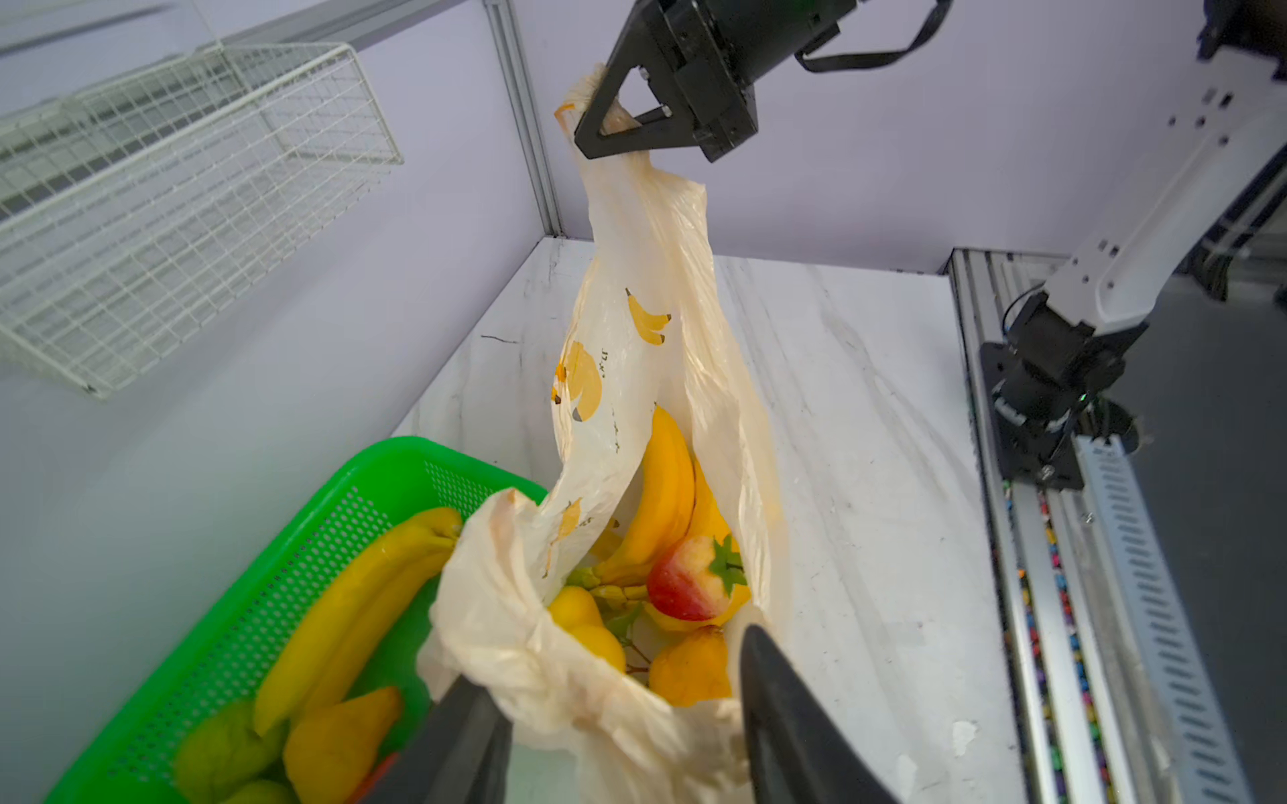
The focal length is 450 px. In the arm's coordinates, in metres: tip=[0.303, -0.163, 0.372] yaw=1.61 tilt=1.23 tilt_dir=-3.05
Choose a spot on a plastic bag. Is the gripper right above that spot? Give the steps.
Plastic bag: pixel (654, 752)
Spot straight below the gripper: (628, 657)
Offset right in the image ≈ 0.004 m
Offset up in the image ≈ -0.015 m
Image right, in the arm's axes = (cos(yaw), sin(yaw)) = (cos(1.61), sin(1.61)) = (-0.039, 0.999)
Image up, in the arm's axes = (-sin(yaw), cos(yaw)) = (-0.999, -0.039)
Move = offset right × image right + offset up × image up = 0.004 × (-0.039, 0.999) + (-0.015) × (-0.999, -0.039) = (0.015, 0.005) m
Target = tip + move = (0.303, -0.163) + (0.015, 0.005) = (0.318, -0.158) m
Distance to move = √(0.015² + 0.005²) = 0.016 m
Lined up (within 0.02 m)? 0.016 < 0.02, so yes
